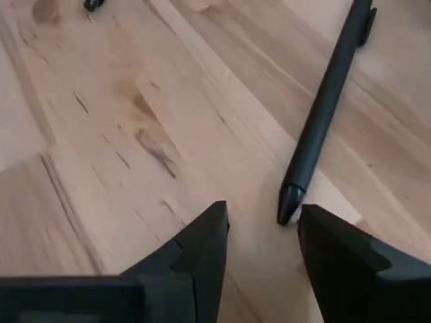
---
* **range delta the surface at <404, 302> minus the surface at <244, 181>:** -5.8 cm
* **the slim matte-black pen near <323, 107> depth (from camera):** 10.8 cm
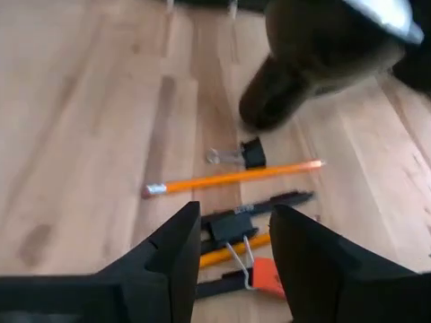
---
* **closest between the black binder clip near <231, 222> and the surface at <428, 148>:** the black binder clip near <231, 222>
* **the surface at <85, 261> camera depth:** 19.8 cm
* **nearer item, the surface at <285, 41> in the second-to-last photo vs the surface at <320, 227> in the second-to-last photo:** the surface at <320, 227> in the second-to-last photo
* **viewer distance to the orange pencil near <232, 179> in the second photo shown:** 26.1 cm
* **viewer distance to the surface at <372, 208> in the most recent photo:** 27.4 cm
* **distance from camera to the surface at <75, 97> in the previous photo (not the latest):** 13.3 cm
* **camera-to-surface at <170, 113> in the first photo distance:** 12.4 cm
